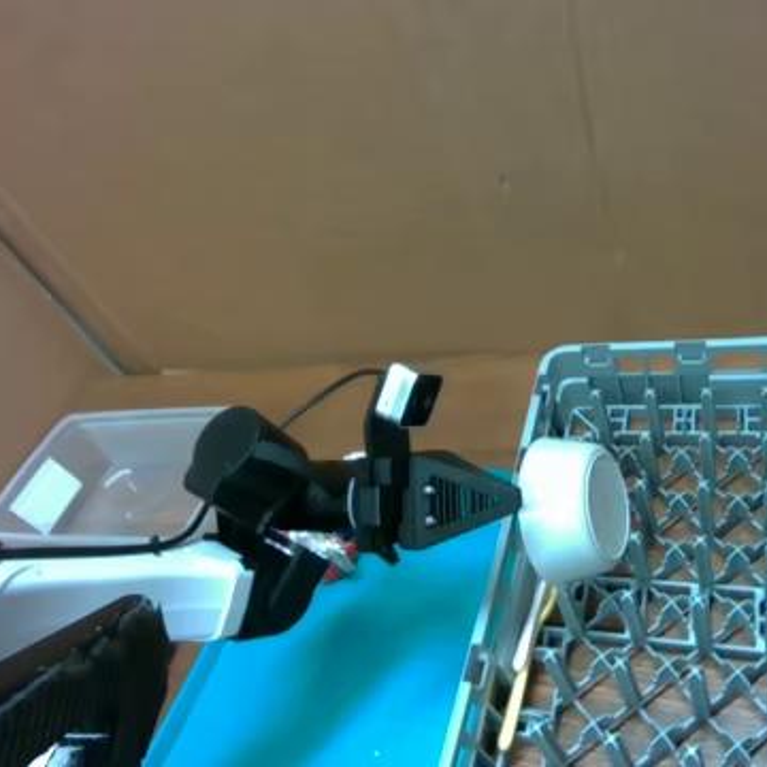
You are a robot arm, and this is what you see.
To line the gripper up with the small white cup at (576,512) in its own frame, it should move 2.4 in right and 8.8 in down.
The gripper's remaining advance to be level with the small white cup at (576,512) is 13.5 in.
